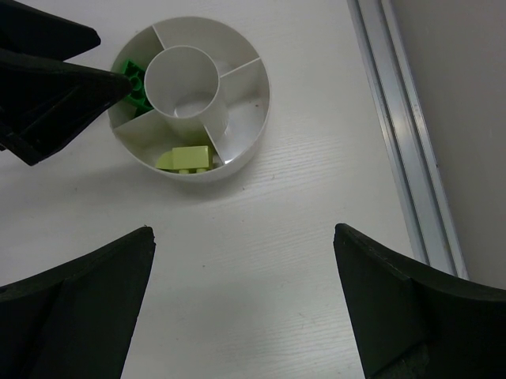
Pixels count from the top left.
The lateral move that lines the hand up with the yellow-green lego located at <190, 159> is 5.0 cm left.
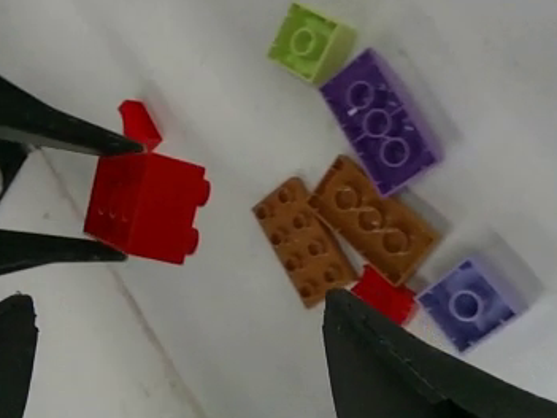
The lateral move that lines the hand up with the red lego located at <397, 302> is 9.7 cm right.
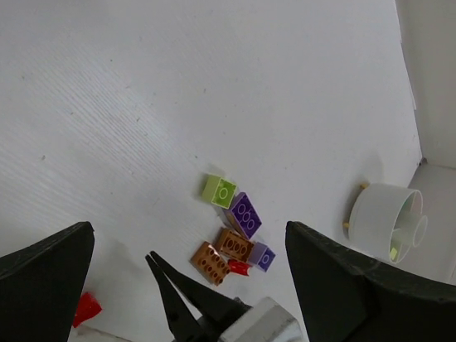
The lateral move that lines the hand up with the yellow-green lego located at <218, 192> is 2.8 cm right.
